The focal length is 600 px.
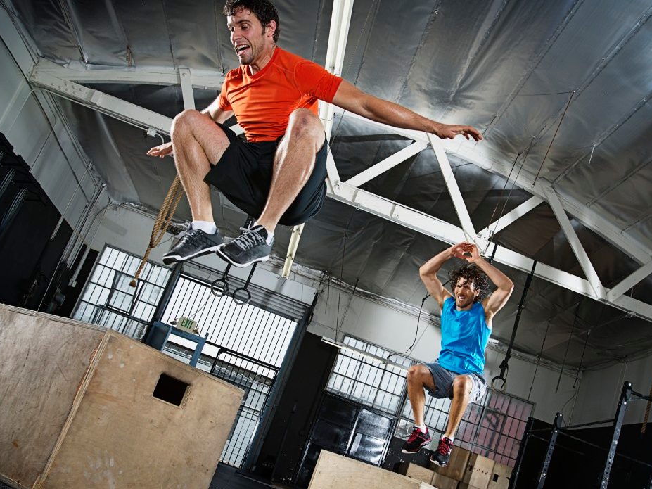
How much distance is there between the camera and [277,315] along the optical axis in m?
10.4

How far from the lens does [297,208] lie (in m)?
2.27

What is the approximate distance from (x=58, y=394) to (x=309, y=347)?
8.38 meters

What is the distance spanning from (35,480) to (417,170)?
582cm

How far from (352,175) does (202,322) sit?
153 inches

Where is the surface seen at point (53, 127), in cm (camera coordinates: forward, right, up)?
(745, -326, 140)

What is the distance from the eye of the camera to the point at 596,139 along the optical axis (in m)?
5.44

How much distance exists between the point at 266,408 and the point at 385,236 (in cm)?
352

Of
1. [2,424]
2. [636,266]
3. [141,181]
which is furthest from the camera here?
[141,181]

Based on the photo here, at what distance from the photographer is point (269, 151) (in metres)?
2.21

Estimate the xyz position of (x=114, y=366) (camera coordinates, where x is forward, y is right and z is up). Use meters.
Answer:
(2.00, -0.68, -0.40)

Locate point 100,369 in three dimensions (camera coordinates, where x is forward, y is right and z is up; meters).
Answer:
(1.95, -0.71, -0.39)

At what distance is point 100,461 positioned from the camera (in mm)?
1988

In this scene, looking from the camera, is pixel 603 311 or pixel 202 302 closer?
pixel 603 311

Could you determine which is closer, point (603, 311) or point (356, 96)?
point (356, 96)

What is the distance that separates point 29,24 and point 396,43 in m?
3.70

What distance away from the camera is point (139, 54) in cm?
624

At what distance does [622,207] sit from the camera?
6.09m

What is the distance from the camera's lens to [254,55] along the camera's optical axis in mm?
2137

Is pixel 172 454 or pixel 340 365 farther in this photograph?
pixel 340 365

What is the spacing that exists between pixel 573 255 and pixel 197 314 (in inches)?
231

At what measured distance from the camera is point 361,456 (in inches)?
389

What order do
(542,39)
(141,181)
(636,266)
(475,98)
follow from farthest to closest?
(141,181)
(636,266)
(475,98)
(542,39)
